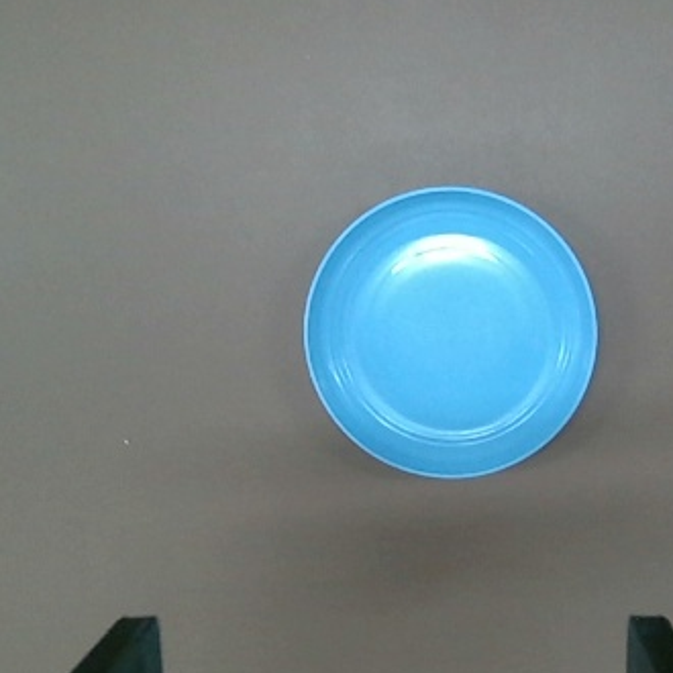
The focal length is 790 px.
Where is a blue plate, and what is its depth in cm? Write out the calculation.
Location: (451, 335)
Opposite edges: (304, 332), (596, 332)
Span in pixels = 596 - 304 = 292 px
Real span: about 19.9 cm
Depth = focal length * real span / span in pixels = 790 * 19.9 / 292 = 53.8 cm
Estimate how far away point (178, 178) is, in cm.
55.7
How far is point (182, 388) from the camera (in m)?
0.571
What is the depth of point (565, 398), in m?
0.546
